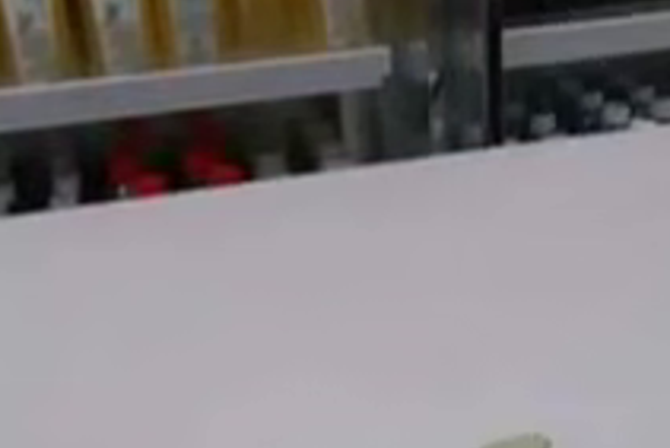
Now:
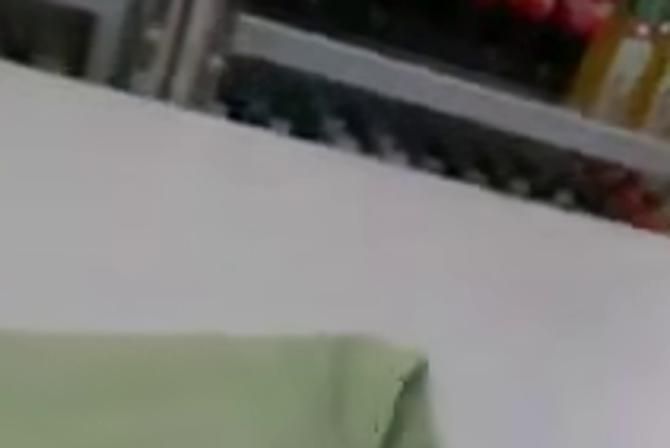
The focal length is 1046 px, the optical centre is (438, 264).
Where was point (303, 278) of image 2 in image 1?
out of view
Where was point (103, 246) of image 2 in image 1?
[649, 282]
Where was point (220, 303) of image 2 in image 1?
out of view
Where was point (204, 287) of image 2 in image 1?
out of view
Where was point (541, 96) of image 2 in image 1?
out of view
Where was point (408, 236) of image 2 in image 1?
out of view
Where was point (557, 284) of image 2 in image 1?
out of view
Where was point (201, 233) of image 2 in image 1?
out of view
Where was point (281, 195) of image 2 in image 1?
out of view
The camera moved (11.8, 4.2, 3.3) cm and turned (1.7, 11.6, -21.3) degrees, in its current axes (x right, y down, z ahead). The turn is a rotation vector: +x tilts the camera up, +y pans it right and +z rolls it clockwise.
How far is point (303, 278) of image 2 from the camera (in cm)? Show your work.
Match in image 1: out of view, so can't triangulate
Depth by eye ≈ 44.5 cm
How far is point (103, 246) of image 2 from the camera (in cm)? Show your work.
Match in image 1: (649, 282)
Lens distortion: small
Without the rotation = (649, 282) rotated by (-1.7, -11.6, 21.3) degrees = (413, 347)
Shift in x = 413 - 103 = 310 px
Pixels from centre = 413 - 438 = -25 px
Depth = (focal length * move right - pixels from centre * move ahead) / shift = (1046 * 11.8 - (-25) * 3.3) / 310 = (12342.8 - (-82.5)) / 310 = 12425.3 / 310 = 40.1 cm
